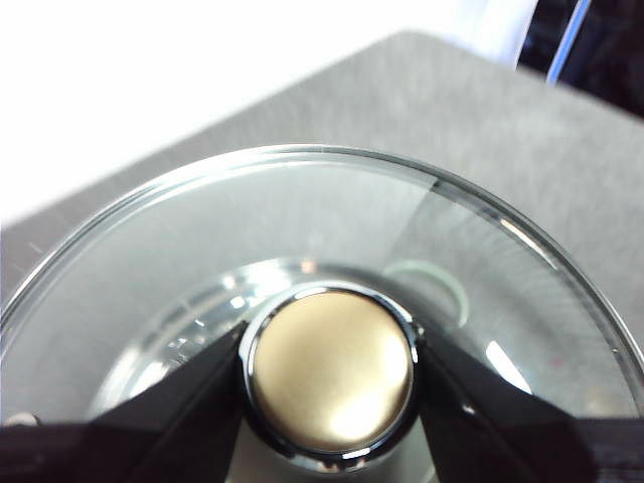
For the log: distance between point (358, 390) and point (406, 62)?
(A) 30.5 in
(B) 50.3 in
(A) 30.5 in
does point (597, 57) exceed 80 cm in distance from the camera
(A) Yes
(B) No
(A) Yes
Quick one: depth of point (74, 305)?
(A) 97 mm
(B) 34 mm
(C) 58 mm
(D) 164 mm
(D) 164 mm
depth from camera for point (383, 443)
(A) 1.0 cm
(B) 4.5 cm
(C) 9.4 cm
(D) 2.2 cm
(C) 9.4 cm
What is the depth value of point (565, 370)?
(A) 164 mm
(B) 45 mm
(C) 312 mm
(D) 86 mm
(A) 164 mm
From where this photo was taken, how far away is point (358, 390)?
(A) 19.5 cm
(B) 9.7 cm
(B) 9.7 cm
